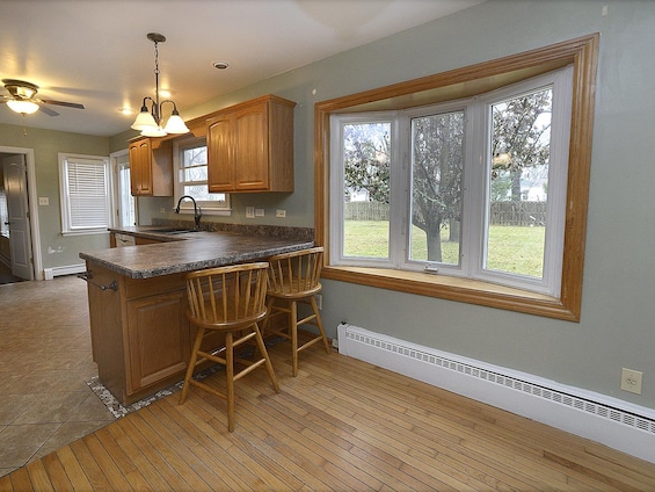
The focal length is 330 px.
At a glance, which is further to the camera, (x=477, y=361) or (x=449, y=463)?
(x=477, y=361)

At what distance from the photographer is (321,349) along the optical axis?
2.85 m

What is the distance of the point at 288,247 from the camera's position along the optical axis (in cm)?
264

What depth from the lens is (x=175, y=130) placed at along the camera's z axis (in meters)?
2.43

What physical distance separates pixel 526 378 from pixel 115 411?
2491mm

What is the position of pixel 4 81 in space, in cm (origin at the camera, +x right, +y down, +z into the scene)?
(-325, -165, 311)

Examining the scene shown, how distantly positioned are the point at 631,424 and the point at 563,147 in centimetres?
150

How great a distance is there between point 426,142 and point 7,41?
3313 mm

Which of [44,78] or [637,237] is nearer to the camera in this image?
[637,237]

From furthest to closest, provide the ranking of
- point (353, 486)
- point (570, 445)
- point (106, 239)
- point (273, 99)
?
1. point (106, 239)
2. point (273, 99)
3. point (570, 445)
4. point (353, 486)

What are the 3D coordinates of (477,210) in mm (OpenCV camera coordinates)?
(1078, -257, 2426)

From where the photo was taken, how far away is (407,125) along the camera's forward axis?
8.90 feet

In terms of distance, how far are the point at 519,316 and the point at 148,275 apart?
2.16 m

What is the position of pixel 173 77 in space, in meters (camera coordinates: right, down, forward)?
(-1.53, -1.67, 3.15)

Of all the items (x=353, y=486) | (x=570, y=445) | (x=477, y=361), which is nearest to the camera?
(x=353, y=486)

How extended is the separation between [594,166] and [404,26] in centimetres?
152

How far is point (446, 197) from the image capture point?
2.58 m

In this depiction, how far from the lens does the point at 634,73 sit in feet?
5.42

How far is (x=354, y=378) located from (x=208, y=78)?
122 inches

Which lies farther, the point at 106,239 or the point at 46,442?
the point at 106,239

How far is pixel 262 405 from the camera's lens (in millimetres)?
2040

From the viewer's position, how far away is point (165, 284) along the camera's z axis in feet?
6.75

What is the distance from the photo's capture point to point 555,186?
2.03 meters
